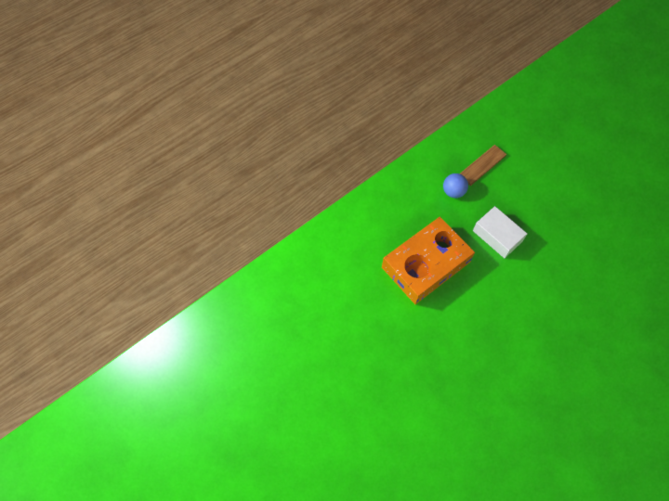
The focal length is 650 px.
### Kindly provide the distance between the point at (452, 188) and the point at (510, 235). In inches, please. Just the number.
5

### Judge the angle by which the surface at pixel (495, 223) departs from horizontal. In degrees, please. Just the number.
0

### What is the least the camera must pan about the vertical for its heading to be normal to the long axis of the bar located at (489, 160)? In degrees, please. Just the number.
42

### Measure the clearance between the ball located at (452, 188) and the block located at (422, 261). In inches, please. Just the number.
2

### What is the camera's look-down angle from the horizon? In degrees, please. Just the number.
64

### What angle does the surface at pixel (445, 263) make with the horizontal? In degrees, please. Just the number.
0

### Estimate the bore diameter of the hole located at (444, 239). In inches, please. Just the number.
1

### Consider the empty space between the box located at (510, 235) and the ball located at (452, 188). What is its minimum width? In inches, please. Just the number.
2

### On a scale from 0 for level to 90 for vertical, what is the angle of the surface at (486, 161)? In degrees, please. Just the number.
0

